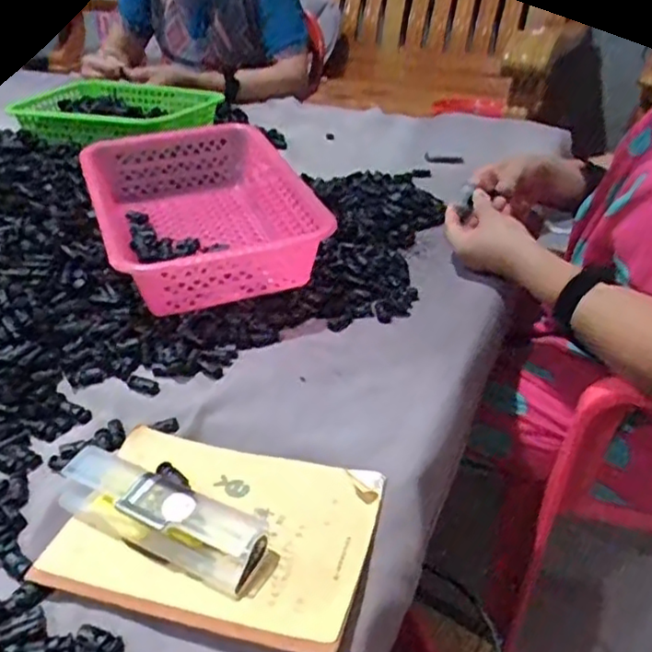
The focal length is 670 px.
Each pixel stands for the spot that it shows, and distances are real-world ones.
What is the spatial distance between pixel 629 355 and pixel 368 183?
380mm

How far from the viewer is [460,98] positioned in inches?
74.44

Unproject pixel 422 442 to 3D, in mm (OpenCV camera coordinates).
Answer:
(78, 94, 541)

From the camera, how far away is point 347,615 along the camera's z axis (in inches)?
16.08

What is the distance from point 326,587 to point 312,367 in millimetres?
222

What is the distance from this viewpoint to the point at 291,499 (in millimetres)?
488

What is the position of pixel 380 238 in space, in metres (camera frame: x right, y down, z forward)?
(0.064, -0.103, 0.782)

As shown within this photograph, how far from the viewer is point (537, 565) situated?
86.8cm

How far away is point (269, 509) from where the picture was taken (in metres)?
0.483

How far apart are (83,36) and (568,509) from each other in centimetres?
220.5

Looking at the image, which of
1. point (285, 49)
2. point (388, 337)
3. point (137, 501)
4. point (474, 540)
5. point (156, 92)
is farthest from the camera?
point (285, 49)

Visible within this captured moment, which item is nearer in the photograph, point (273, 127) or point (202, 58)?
point (273, 127)

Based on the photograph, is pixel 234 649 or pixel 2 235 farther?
pixel 2 235

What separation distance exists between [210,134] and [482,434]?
0.488 meters

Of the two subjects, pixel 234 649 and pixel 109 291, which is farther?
pixel 109 291

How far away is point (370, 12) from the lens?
215.7 centimetres

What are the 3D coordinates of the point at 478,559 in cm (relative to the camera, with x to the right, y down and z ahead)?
(20.4, 31.2, 89.4)

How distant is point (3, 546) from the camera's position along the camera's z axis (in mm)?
465

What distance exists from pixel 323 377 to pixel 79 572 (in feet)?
0.835

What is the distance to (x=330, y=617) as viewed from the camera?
40.6cm

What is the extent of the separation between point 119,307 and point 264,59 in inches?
33.68

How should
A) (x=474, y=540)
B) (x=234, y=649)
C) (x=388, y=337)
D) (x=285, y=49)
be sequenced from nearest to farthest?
1. (x=234, y=649)
2. (x=388, y=337)
3. (x=474, y=540)
4. (x=285, y=49)

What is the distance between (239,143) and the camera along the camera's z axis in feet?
2.709
